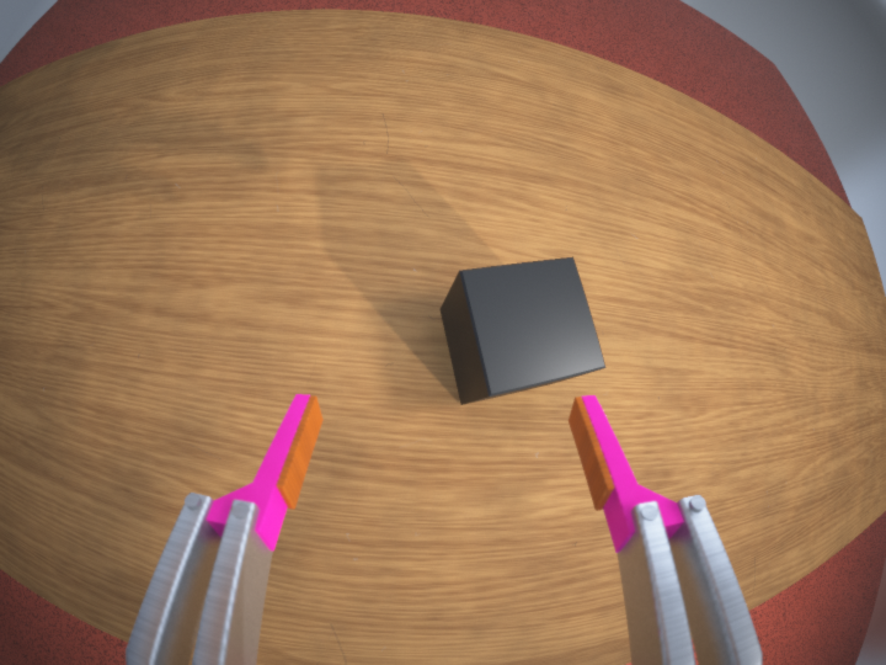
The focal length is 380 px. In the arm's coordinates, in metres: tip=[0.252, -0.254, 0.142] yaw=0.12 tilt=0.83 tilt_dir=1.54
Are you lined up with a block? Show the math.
Block: pixel (518, 328)
Going straight down, the gripper lands at: (416, 418)
Error right in the image ≈ 0.041 m
Error up in the image ≈ 0.040 m
Image right, in the arm's axes = (cos(yaw), sin(yaw)) = (cos(0.12), sin(0.12)) = (0.993, 0.120)
Image up, in the arm's axes = (-sin(yaw), cos(yaw)) = (-0.120, 0.993)
Move = error right × image right + error up × image up = 0.041 × (0.993, 0.120) + 0.040 × (-0.120, 0.993) = (0.036, 0.045) m
New position = tip + move = (0.252, -0.254) + (0.036, 0.045) = (0.288, -0.209) m
Distance to move = √(0.036² + 0.045²) = 0.058 m
Lined up (within 0.02 m)? 0.058 ≥ 0.02, so no
